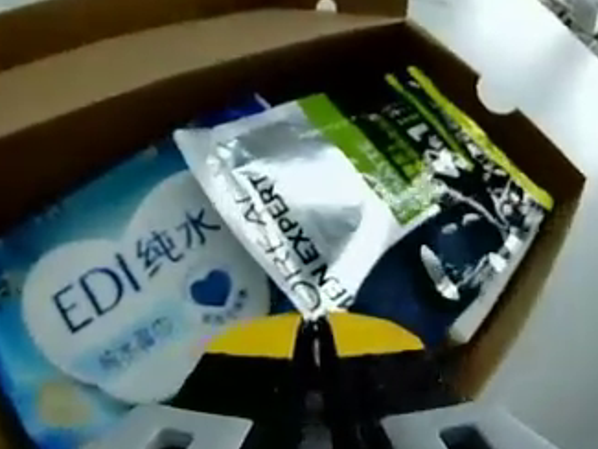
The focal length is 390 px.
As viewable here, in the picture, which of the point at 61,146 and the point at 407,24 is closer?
the point at 61,146

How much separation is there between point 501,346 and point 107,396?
14.2cm

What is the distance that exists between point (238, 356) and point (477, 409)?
0.183 ft

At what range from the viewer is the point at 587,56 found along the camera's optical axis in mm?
592

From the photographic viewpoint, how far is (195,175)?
0.143m

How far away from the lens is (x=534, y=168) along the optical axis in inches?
7.68

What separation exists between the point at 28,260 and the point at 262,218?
0.326ft

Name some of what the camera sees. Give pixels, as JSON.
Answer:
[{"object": "open brown cardboard shoe box", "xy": [85, 61]}]

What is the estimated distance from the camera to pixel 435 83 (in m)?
0.215

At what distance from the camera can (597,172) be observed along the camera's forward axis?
349 millimetres

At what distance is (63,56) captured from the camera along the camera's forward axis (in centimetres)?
20.7

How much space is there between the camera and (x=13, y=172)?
0.380 ft

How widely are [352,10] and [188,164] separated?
0.180 m

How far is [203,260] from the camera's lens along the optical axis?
14.6 centimetres

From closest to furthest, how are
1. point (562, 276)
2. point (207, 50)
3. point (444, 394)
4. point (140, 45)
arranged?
point (444, 394) → point (207, 50) → point (140, 45) → point (562, 276)

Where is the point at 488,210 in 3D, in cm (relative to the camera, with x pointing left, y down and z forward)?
(-8.7, -0.3, 16.6)

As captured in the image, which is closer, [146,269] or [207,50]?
[146,269]

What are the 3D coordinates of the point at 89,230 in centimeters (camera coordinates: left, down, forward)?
(8.3, 0.6, 14.0)
